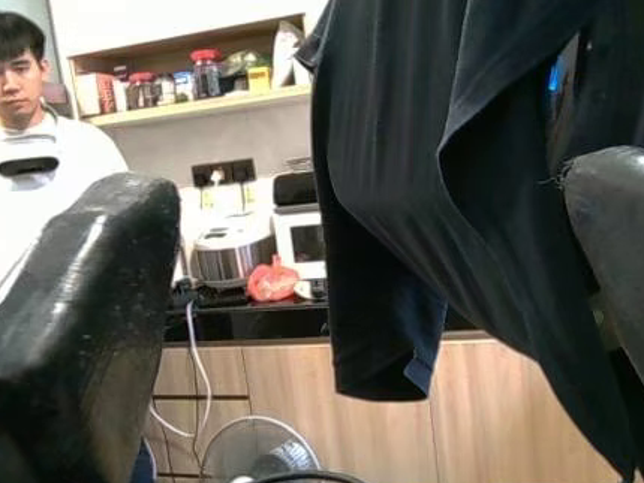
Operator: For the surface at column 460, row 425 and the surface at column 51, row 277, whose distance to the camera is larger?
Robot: the surface at column 460, row 425
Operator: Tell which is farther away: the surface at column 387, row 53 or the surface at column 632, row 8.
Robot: the surface at column 387, row 53
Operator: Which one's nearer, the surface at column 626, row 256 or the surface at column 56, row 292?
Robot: the surface at column 56, row 292
